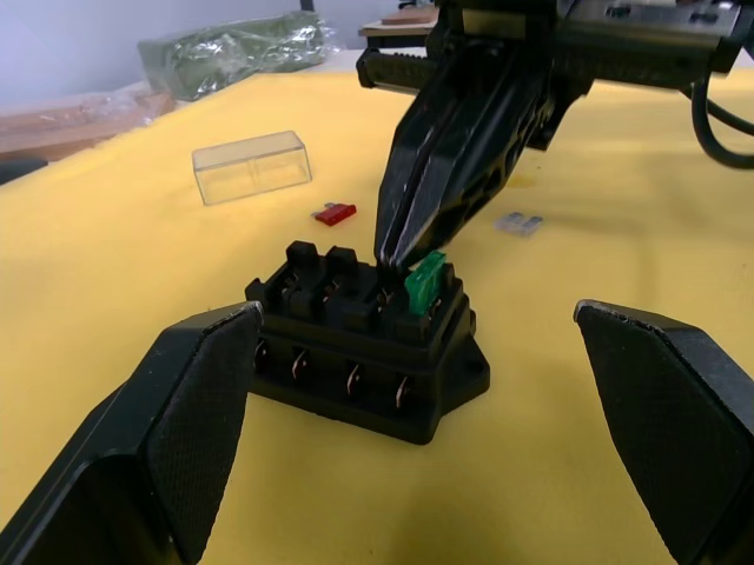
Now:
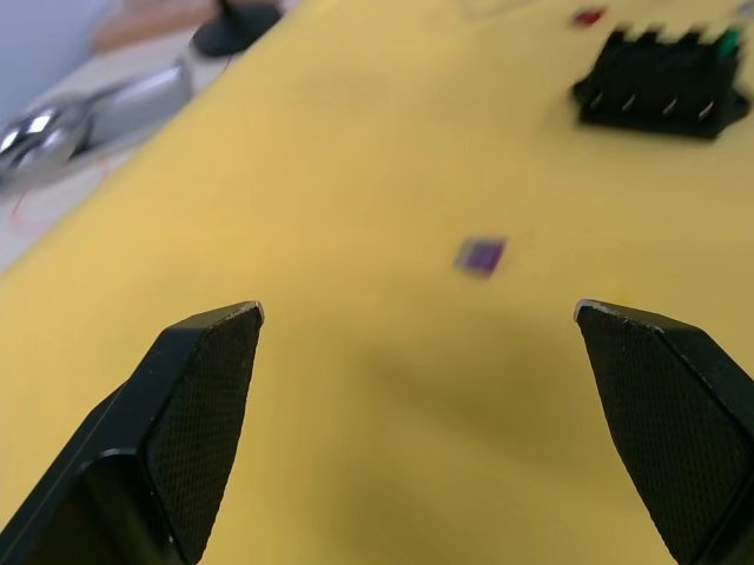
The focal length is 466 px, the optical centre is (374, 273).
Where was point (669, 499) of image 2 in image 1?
on the gripper
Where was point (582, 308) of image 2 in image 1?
on the gripper
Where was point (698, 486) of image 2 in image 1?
on the gripper
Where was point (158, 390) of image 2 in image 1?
on the gripper
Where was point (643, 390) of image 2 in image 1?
on the gripper
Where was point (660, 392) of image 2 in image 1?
on the gripper
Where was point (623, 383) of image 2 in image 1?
on the gripper
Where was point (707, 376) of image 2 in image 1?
on the gripper
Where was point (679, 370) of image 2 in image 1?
on the gripper
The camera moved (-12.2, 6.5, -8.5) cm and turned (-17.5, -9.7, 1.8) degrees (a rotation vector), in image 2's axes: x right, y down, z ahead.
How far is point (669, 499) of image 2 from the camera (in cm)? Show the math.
Same point in image 1: it moves with the camera, so can't triangulate
Estimated depth ~ 6.9 cm
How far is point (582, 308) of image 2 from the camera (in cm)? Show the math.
Same point in image 1: it moves with the camera, so can't triangulate
Estimated depth ~ 9.7 cm
